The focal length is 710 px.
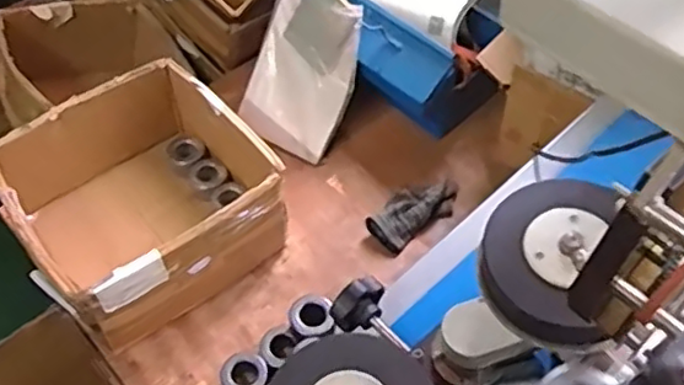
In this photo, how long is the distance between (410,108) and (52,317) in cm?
62.0

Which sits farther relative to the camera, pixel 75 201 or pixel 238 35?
pixel 238 35

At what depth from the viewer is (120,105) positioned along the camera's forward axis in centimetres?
109.1

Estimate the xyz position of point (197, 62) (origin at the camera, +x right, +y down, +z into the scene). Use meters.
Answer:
(-0.294, -0.264, 1.436)

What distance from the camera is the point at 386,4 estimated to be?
116.9 centimetres

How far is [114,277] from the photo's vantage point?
2.830ft

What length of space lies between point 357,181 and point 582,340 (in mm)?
644

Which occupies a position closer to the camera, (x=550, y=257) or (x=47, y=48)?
(x=550, y=257)

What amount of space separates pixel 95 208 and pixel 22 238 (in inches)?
7.76

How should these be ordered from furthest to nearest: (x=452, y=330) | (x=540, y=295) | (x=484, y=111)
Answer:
(x=484, y=111) → (x=452, y=330) → (x=540, y=295)

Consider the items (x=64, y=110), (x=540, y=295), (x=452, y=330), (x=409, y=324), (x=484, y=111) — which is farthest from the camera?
(x=484, y=111)

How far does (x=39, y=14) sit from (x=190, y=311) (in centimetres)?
76.1

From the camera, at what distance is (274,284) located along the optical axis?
1.053m

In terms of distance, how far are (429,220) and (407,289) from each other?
1.002 feet

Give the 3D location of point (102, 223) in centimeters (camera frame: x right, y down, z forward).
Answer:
(-37.2, 4.8, 109.7)

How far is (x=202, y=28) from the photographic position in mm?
1380

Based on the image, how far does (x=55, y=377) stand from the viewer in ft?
3.526

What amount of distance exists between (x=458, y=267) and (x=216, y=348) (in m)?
0.380

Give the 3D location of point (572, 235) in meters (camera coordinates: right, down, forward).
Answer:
(0.181, 0.034, 0.570)

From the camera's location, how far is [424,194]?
111.1 centimetres

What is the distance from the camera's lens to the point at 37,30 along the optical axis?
1432mm

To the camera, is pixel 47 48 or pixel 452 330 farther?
pixel 47 48

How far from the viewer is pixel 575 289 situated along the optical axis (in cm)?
48.0
